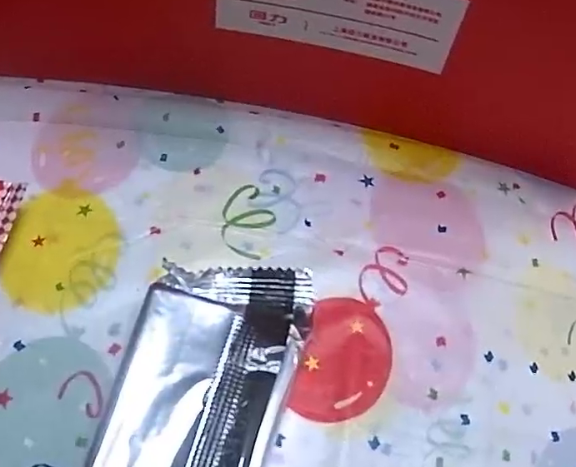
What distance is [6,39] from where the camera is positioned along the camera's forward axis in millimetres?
224

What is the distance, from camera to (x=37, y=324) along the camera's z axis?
18.0 centimetres

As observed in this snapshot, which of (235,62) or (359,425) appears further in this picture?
(235,62)

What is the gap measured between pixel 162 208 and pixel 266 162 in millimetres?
43

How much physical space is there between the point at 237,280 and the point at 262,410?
41mm

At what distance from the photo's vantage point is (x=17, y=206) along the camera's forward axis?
7.68 inches

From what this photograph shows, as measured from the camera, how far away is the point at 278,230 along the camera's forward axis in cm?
21.2

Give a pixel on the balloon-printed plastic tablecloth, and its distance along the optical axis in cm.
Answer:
(462, 330), 20.1 cm

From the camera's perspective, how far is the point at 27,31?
0.22 metres

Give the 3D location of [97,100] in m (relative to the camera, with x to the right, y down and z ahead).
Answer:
(-0.073, -0.055, 0.236)

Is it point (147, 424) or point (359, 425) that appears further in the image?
point (359, 425)

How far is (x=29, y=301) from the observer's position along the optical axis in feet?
0.60

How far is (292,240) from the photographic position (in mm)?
210

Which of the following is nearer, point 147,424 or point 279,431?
point 147,424

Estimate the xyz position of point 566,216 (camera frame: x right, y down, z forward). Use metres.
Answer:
(0.115, -0.012, 0.238)

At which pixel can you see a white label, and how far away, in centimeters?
(341, 9), 19.9 centimeters

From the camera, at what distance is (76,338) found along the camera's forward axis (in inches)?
7.08

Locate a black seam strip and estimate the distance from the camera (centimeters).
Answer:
(207,465), 13.6 centimeters

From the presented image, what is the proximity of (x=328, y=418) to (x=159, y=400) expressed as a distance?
0.05 meters

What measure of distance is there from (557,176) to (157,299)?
0.17m
